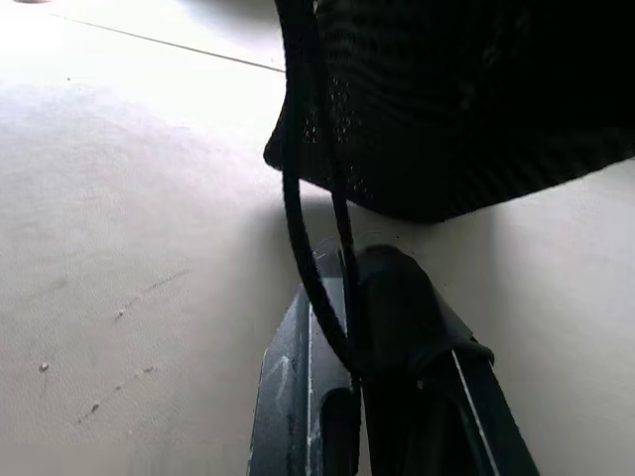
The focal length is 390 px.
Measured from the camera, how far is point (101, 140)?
0.158 meters

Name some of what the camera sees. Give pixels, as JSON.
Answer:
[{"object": "thin black cord", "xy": [293, 198]}]

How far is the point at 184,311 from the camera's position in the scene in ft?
0.351

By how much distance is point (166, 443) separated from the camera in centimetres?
8.5

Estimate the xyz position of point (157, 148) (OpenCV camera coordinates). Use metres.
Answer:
(-0.062, -0.036, 0.157)

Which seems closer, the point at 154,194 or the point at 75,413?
the point at 75,413

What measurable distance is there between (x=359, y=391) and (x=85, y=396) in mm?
68

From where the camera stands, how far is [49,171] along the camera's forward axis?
0.467 ft

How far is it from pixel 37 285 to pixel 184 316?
43 millimetres

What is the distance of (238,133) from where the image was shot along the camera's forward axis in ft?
0.552

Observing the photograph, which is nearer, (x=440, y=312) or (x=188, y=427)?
(x=440, y=312)

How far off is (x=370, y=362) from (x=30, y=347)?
0.086m

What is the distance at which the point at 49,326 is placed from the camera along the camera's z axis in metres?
0.100

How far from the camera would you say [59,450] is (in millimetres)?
82

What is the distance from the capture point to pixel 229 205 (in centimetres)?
13.7

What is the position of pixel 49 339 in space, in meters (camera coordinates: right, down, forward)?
(-0.066, 0.025, 0.098)

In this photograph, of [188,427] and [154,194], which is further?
[154,194]
